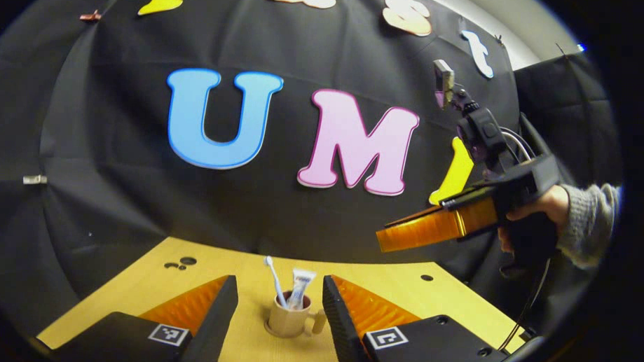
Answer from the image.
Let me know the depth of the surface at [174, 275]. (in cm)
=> 47.0 centimetres
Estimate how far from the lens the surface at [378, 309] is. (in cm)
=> 10.2 centimetres
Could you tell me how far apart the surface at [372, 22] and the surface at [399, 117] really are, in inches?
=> 16.1 inches
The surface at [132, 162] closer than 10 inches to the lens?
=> No
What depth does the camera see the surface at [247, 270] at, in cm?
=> 62.5 centimetres
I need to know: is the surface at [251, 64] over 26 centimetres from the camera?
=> Yes
